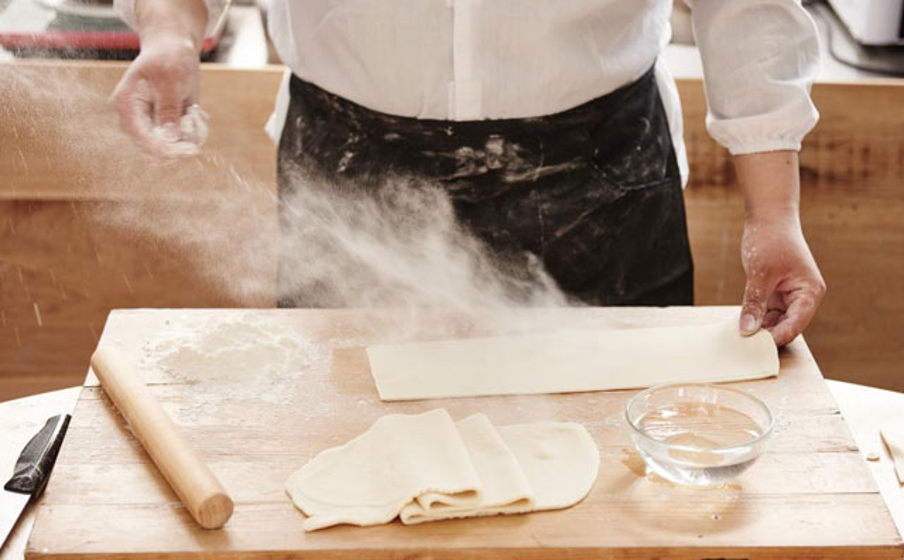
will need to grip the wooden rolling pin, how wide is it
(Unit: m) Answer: 0.03 m
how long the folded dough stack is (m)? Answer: 0.27 m
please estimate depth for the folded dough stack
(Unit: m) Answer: 1.41 m
